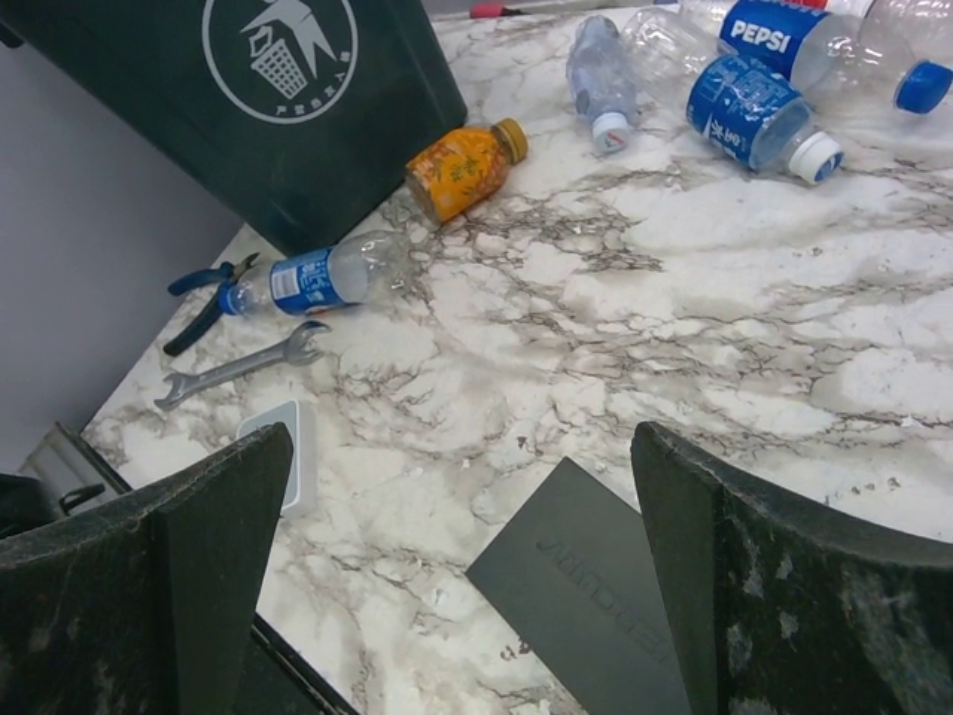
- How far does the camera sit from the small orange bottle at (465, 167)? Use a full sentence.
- In camera coordinates, the small orange bottle at (465, 167) has a depth of 539 mm.
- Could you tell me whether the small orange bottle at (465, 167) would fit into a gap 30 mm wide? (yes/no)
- no
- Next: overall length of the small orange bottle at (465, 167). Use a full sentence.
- The longest visible dimension of the small orange bottle at (465, 167) is 120 mm.
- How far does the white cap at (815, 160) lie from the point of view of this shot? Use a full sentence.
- The distance from the camera to the white cap at (815, 160) is 405 mm.
